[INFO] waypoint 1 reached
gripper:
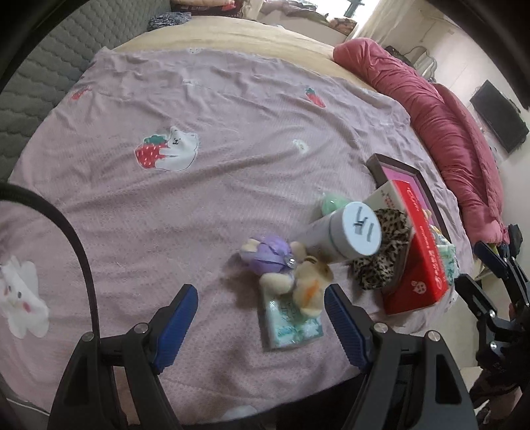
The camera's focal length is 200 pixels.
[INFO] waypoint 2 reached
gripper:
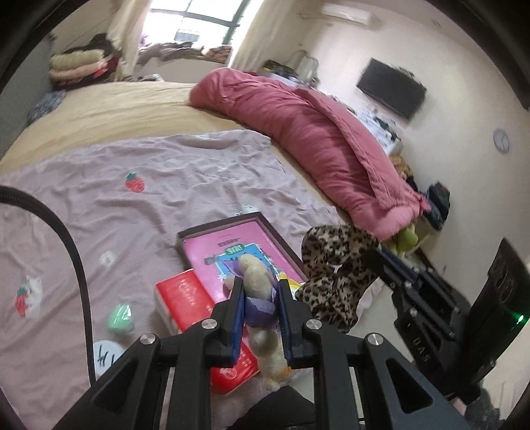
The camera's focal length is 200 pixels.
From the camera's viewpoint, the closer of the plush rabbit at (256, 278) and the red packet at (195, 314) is the plush rabbit.
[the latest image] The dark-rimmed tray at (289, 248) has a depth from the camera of 48.3 centimetres.
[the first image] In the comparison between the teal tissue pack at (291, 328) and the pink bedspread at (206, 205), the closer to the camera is the teal tissue pack.
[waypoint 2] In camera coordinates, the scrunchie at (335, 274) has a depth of 18.4 centimetres.
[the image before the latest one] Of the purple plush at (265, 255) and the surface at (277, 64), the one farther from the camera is the surface at (277, 64).
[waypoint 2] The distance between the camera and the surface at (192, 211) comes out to 47.2 centimetres.
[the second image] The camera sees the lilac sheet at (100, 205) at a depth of 36.7 centimetres.
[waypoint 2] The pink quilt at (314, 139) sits 76.3 centimetres from the camera.
